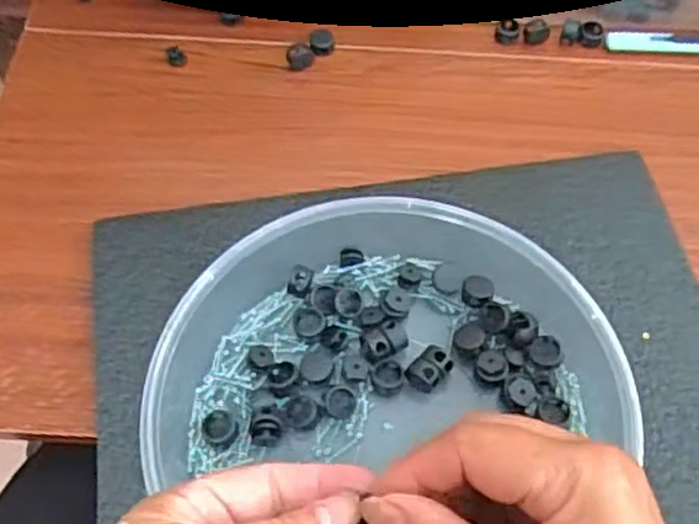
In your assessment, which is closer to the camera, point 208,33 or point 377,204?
point 377,204

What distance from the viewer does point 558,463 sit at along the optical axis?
0.789ft

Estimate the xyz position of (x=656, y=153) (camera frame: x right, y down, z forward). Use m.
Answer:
(0.205, -0.073, 0.530)

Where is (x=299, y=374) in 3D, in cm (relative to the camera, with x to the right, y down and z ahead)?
(-2.6, 5.8, 40.9)

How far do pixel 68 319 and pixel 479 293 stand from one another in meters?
0.231

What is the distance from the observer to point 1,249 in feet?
1.550

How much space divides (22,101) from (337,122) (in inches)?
8.39

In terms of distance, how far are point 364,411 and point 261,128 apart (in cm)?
23.0

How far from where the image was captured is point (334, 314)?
0.432m

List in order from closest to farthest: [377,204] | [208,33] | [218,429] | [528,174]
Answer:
[218,429]
[377,204]
[528,174]
[208,33]

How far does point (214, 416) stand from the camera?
0.396 meters

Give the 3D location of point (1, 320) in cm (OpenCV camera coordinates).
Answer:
(-19.5, 3.3, 44.5)

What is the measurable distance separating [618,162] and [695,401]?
0.166 meters

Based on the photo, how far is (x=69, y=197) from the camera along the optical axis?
49.7cm

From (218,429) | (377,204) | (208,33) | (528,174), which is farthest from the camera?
(208,33)

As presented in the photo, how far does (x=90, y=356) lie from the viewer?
43.2 cm

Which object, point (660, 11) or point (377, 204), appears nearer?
point (377, 204)

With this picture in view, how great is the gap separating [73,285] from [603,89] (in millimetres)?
383

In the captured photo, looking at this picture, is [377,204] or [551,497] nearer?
[551,497]

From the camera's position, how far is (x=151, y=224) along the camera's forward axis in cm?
48.0

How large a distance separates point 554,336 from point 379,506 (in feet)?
0.652

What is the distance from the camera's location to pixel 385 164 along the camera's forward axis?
1.784 ft

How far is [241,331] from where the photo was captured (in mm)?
431
